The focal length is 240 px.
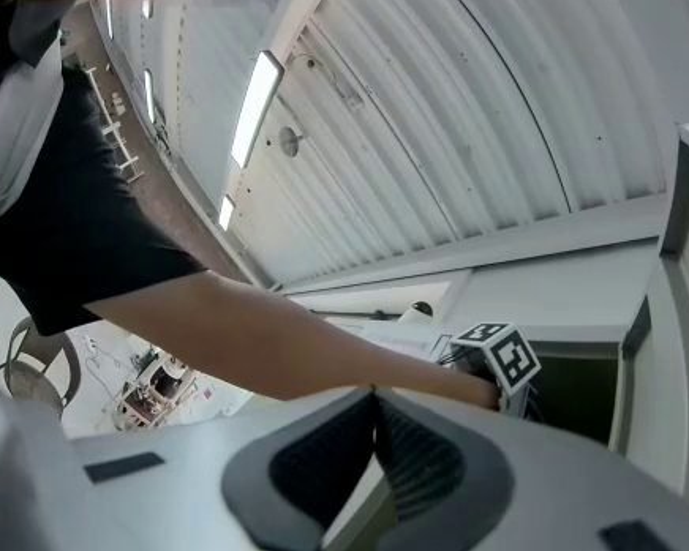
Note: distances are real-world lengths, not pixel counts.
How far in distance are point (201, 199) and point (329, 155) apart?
3171 millimetres

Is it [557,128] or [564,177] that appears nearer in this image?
[557,128]

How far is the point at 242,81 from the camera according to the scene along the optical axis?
171.6 cm

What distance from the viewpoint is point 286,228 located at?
296.0 centimetres

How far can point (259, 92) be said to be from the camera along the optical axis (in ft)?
4.136

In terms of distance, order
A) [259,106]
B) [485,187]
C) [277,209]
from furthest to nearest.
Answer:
1. [277,209]
2. [259,106]
3. [485,187]

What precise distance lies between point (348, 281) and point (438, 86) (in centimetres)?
184.0

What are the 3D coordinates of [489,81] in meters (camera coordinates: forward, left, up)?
(0.778, -0.621, 0.899)

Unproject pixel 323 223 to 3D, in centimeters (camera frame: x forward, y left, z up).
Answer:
(240.7, 22.2, 52.6)

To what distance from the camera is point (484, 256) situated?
118.2 centimetres

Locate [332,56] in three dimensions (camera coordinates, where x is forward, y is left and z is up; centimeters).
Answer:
(118.5, 12.5, 135.7)

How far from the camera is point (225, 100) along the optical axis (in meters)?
2.013

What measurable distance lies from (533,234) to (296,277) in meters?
3.333

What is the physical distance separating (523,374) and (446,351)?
17.6cm

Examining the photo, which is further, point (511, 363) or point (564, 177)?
point (564, 177)

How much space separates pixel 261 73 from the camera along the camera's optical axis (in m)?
1.148

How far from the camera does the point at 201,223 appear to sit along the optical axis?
4.121 m

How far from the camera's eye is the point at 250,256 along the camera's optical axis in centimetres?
447.7

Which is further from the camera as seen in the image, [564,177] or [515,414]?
[564,177]

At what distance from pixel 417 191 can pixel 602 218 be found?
1.060 meters

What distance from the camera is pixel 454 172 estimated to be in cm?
120.1

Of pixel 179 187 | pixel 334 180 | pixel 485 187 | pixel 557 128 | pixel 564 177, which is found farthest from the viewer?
pixel 179 187

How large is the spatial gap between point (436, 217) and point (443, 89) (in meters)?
0.776
